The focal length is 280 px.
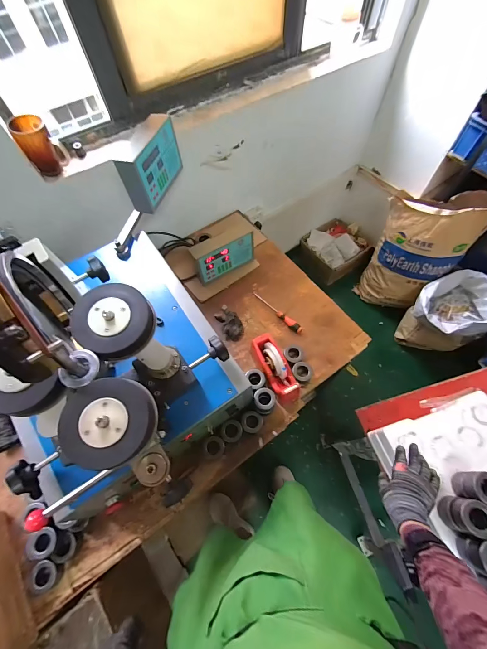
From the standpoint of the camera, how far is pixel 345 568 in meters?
0.446

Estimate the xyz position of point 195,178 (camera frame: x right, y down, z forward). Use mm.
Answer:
(-170, -514, 967)

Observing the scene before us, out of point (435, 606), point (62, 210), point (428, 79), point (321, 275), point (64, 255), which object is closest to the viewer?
point (435, 606)

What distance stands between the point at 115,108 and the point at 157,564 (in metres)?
1.557

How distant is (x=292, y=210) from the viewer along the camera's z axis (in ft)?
5.037

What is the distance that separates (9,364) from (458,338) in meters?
1.699

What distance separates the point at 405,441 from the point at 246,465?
835 millimetres

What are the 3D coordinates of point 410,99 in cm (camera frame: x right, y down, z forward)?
(69.5, -94.1, 114.7)

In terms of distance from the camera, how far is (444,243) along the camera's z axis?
46.83 inches

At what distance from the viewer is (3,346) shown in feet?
1.127

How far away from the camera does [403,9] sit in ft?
3.168

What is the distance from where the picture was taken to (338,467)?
4.161 feet

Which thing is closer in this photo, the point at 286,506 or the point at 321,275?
the point at 286,506

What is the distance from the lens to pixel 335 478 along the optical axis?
4.129ft

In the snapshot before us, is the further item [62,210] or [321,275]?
[321,275]

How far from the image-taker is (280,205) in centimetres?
142.1

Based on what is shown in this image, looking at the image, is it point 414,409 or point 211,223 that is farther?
point 211,223

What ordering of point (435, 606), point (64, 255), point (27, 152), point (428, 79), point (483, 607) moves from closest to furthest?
point (483, 607) → point (435, 606) → point (27, 152) → point (64, 255) → point (428, 79)

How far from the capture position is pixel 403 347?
1.529m

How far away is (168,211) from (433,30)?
1.149 metres

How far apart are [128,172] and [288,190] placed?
92.9cm

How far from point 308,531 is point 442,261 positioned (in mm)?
1290

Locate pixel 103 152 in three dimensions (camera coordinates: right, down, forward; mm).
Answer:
(-411, -505, 805)
